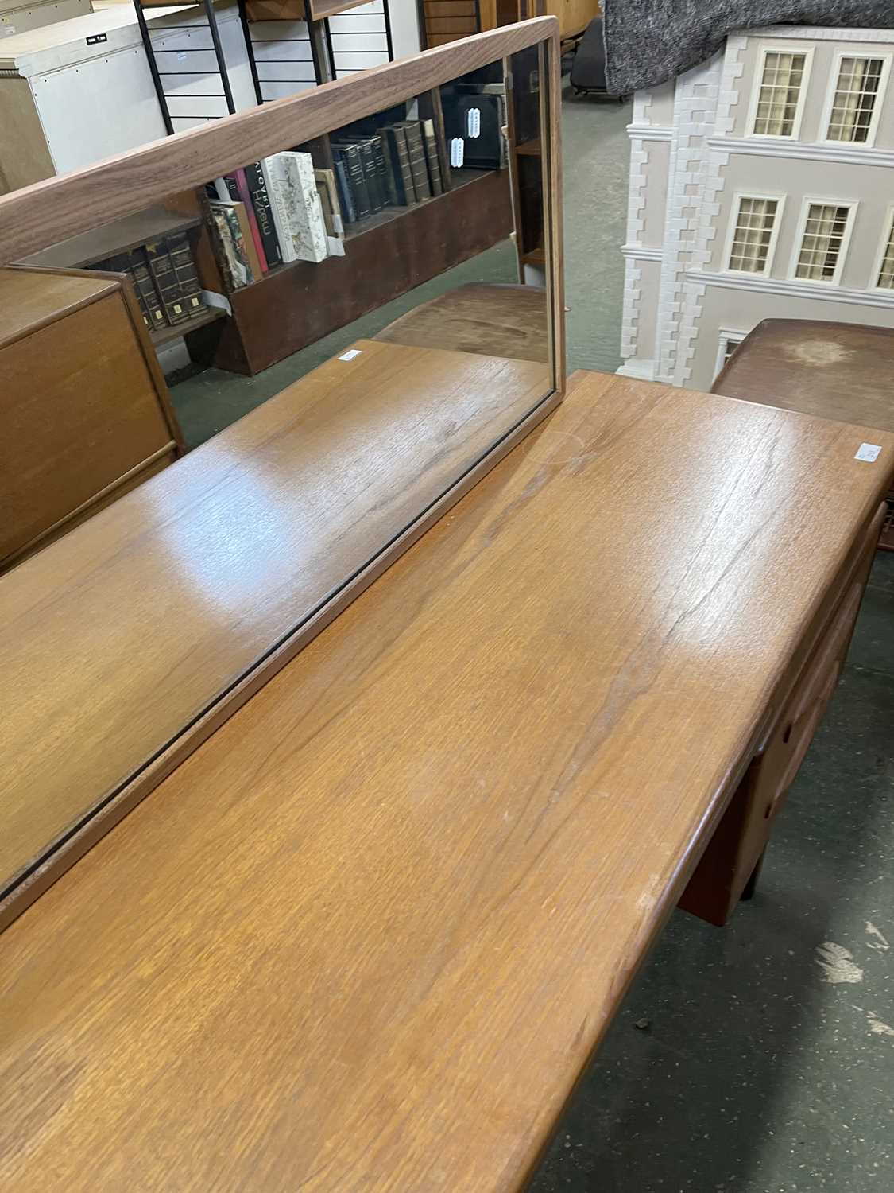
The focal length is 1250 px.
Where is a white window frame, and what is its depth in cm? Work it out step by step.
Pixel: (800, 97)
Edges: (768, 140), (791, 44)
Size in pixels = √((791 - 768)² + (140 - 44)²) = 99 px
Actual size ≈ 14.0 cm
Distance = focal length · actual size / size in pixels = 1250 · 14.0 / 99 = 176.8 cm
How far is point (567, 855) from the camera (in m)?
0.843
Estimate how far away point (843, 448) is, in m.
1.167
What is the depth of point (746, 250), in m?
2.034
